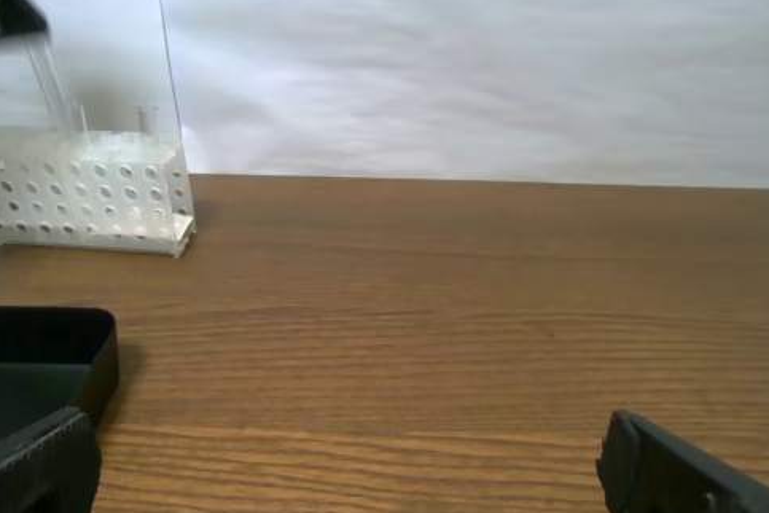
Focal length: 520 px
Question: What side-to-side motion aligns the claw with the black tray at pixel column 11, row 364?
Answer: Something like 22.8 cm left.

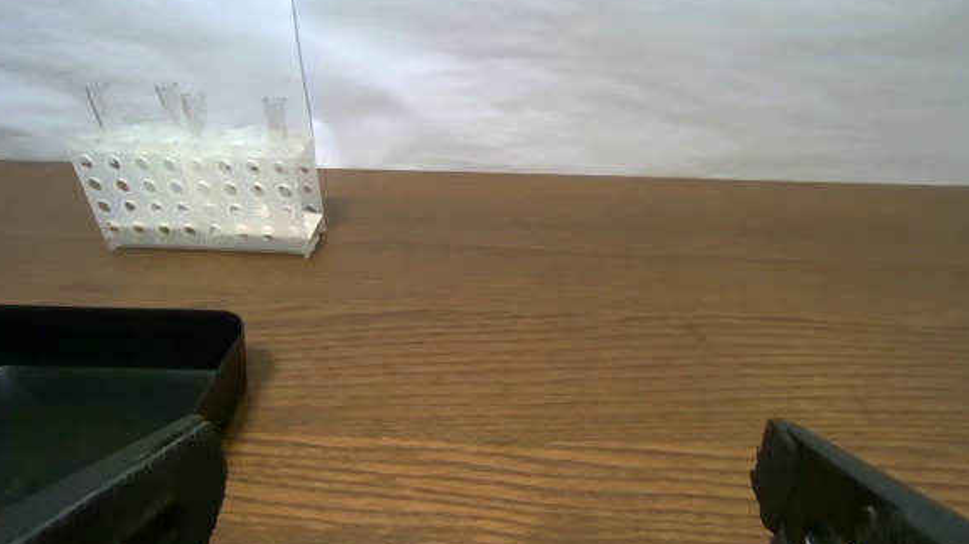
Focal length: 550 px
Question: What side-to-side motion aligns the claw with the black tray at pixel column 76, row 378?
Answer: Something like 25.9 cm left.

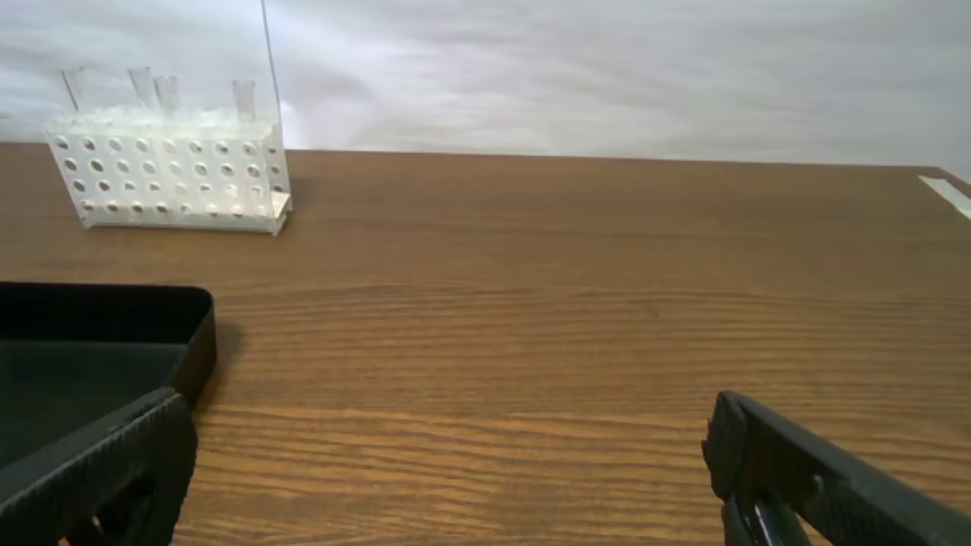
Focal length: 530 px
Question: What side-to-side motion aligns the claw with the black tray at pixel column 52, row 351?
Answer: Something like 25.9 cm left.

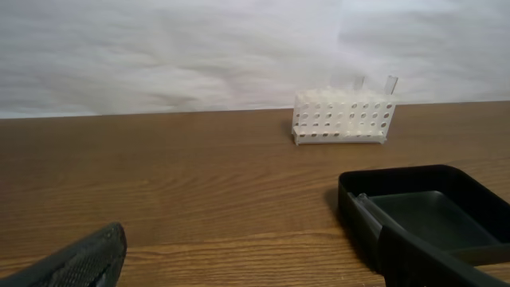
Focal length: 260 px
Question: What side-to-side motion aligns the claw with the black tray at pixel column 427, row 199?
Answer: Something like 23.9 cm right.

